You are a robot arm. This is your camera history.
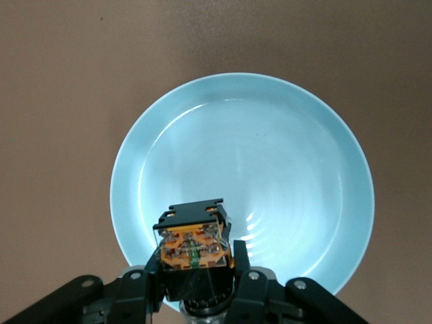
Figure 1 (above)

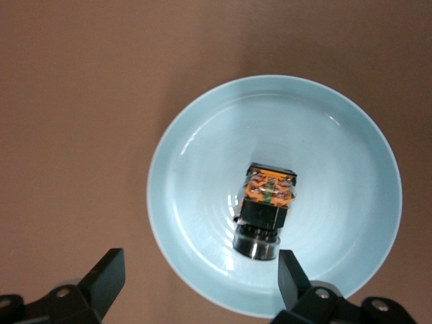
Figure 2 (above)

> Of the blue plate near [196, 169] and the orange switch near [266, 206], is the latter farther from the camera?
no
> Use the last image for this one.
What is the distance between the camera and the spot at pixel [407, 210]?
Somewhere near 19.6cm.
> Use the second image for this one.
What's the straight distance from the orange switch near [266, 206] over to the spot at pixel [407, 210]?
Somewhere around 11.2cm.
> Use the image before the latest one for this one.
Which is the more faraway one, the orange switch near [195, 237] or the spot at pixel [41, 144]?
That would be the spot at pixel [41, 144].
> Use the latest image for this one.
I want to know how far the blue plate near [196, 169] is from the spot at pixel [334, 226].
It's about 11.6cm.
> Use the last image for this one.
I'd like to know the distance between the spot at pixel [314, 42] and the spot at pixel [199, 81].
Around 9.0cm.
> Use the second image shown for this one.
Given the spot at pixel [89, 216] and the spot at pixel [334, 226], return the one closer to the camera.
It's the spot at pixel [334, 226].
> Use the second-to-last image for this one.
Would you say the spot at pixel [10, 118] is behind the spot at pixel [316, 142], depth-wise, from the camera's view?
yes
